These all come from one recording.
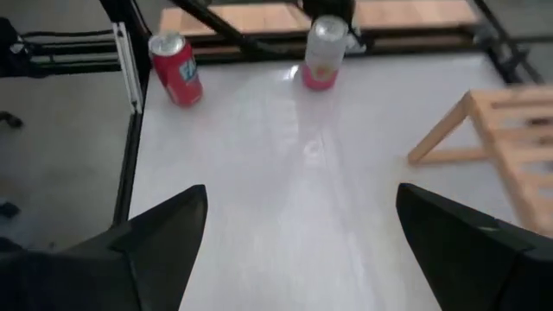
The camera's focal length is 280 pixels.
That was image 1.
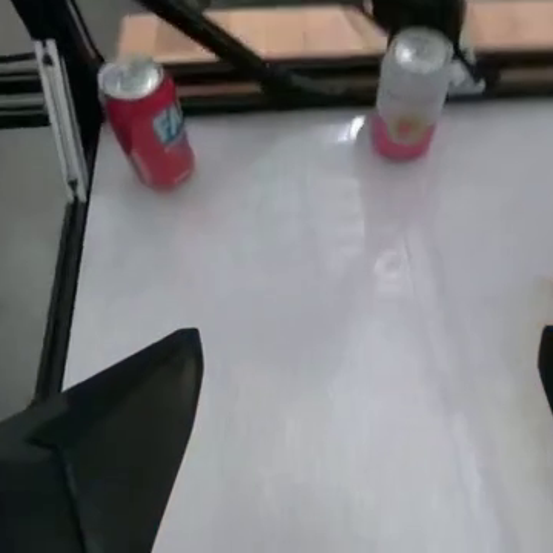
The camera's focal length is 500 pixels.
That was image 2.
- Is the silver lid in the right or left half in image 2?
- left
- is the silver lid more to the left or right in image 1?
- left
